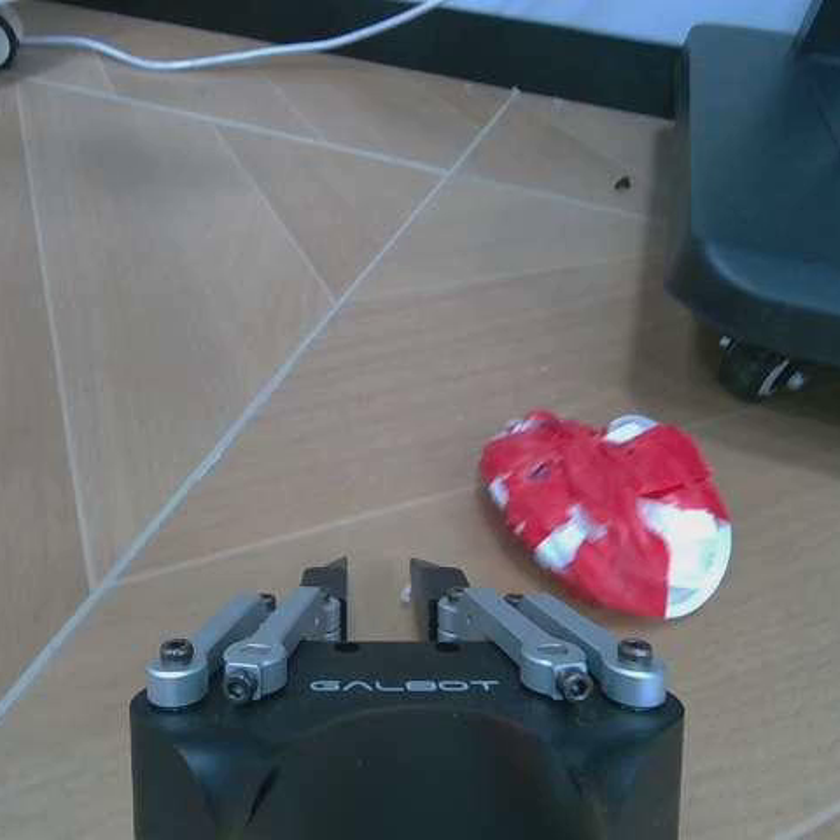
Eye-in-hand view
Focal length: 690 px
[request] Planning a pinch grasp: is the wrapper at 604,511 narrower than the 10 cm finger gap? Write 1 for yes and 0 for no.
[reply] 1
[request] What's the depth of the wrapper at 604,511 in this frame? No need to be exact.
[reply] 9 in
